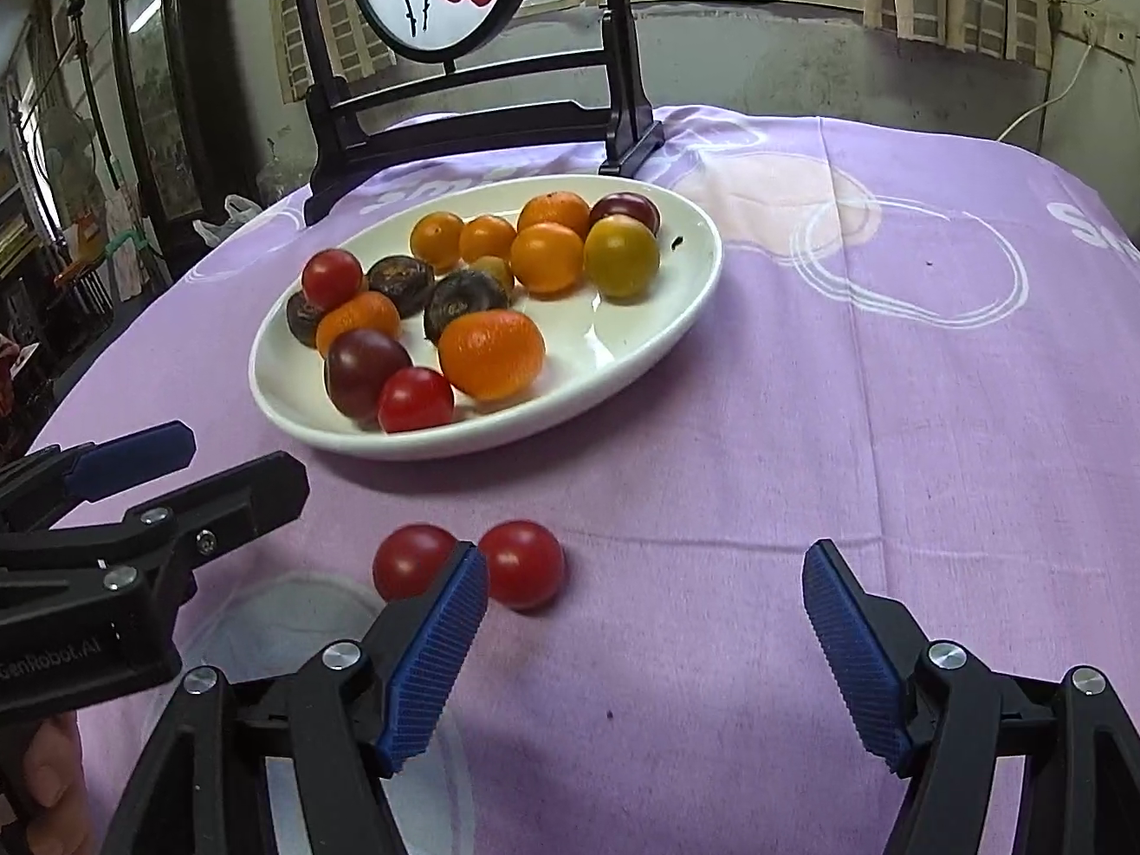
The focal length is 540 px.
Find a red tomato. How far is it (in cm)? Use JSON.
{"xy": [526, 565], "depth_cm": 14.7}
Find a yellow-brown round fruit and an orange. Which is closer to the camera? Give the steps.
Yellow-brown round fruit: at (623, 252), depth ≈ 24.7 cm
Orange: at (493, 354), depth ≈ 19.3 cm
Comparison: 19.3 < 24.7
Answer: orange
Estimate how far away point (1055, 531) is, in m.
0.148
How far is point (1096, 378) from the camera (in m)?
0.193
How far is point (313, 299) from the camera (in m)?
0.216
